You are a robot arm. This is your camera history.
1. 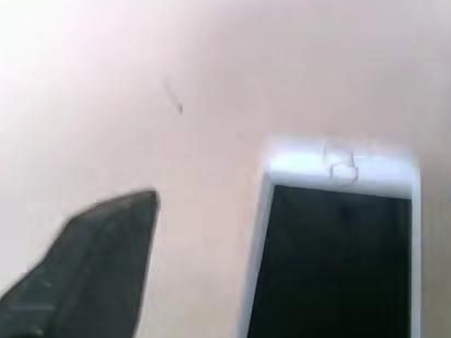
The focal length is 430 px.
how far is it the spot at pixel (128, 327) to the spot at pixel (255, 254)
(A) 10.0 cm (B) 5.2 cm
B
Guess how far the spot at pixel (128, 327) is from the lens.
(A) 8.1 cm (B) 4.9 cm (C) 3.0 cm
A
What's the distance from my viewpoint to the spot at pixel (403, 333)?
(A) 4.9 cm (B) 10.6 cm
B
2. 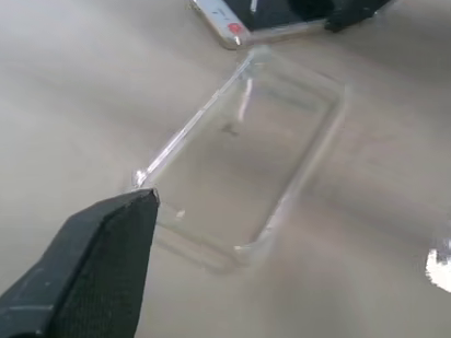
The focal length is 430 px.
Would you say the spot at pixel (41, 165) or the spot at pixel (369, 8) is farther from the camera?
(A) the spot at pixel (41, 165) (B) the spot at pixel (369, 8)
B
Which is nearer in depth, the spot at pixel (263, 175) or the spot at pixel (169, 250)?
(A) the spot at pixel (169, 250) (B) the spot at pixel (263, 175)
A
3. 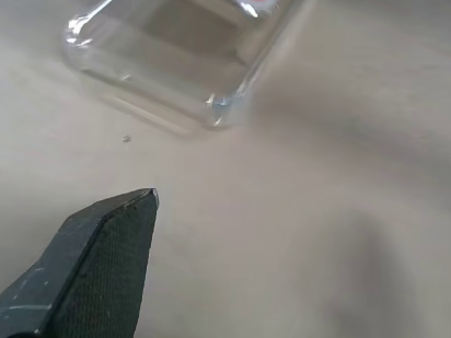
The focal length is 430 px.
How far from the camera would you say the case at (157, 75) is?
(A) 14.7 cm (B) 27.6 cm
A
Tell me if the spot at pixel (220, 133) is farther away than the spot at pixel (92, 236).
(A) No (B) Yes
B
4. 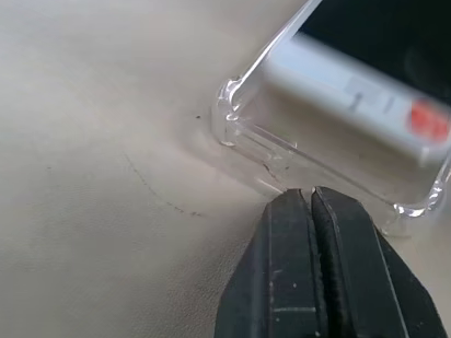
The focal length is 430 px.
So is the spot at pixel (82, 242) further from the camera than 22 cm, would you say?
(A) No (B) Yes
A
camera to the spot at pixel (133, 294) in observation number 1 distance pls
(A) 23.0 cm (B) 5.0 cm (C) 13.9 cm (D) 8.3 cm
D
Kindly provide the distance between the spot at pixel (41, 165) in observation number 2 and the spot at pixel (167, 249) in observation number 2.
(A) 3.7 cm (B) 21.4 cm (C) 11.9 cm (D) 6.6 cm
D
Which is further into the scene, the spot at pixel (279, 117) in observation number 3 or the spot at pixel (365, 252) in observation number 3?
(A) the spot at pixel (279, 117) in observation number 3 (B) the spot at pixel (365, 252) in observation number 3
A
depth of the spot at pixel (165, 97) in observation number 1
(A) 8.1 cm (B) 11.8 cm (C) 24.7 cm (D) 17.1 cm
D
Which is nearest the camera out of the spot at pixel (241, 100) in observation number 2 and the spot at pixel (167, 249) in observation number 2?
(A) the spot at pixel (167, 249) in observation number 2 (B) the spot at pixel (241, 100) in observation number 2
A
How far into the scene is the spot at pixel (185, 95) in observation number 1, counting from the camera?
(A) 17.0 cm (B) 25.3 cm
A
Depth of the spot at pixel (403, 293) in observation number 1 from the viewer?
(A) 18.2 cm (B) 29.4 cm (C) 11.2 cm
C
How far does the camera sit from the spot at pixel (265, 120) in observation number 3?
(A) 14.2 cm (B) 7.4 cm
A
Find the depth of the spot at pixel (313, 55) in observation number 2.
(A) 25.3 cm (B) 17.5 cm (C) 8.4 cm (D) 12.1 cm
A
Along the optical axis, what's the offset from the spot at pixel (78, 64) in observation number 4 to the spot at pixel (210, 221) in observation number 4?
-2.2 cm
